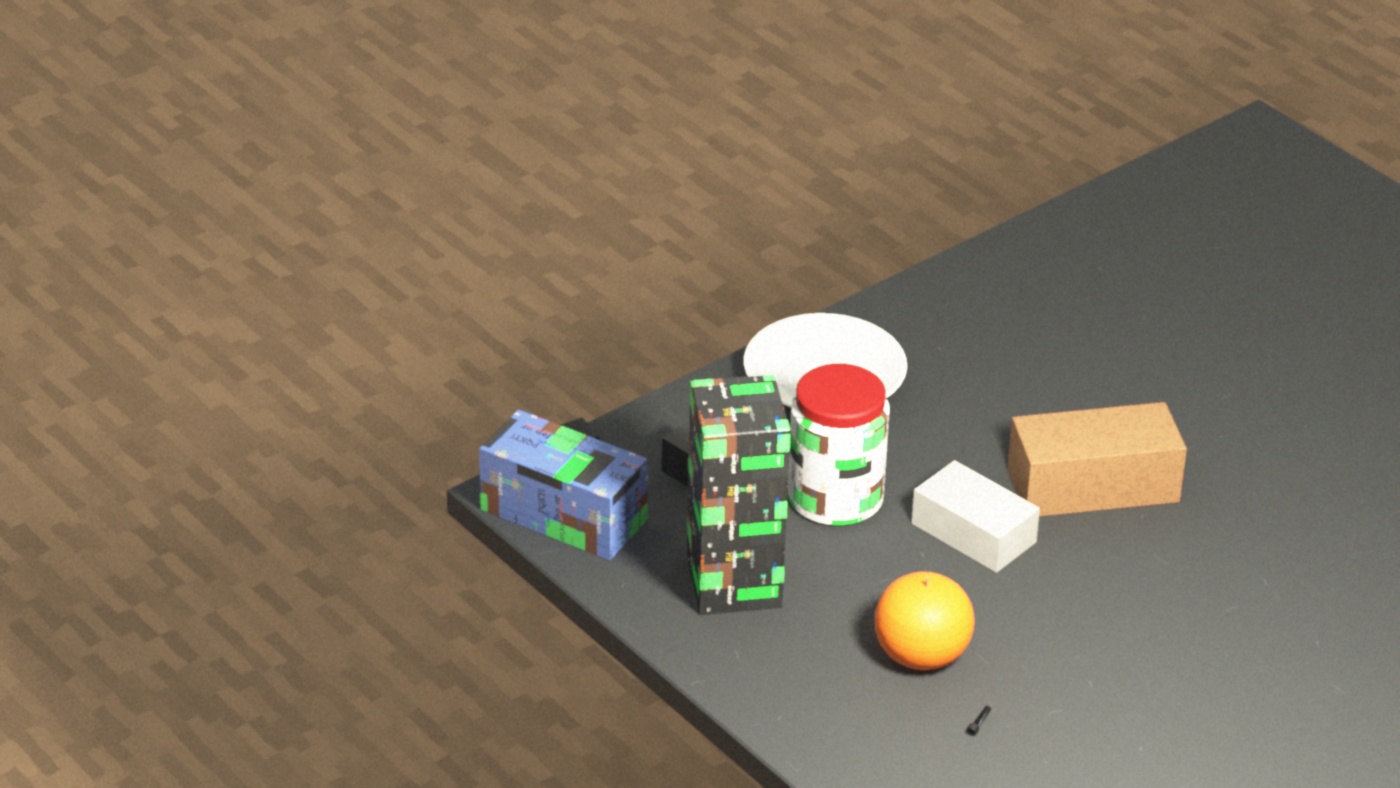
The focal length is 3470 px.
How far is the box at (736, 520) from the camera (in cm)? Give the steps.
Actual size ≈ 20.6 cm
Edge pixels: (735, 611), (740, 377)
Apparent size = √((740 − 735)² + (611 − 377)²) = 234 px
Distance from the camera = focal length × actual size / apparent size = 3470 × 20.6 / 234 = 305.5 cm
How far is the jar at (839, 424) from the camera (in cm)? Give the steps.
Actual size ≈ 14.0 cm
Edge pixels: (835, 524), (842, 363)
Apparent size = √((842 − 835)² + (524 − 363)²) = 161 px
Distance from the camera = focal length × actual size / apparent size = 3470 × 14.0 / 161 = 301.7 cm
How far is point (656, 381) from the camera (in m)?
4.32
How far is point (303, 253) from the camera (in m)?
4.52
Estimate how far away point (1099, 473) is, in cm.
301.3
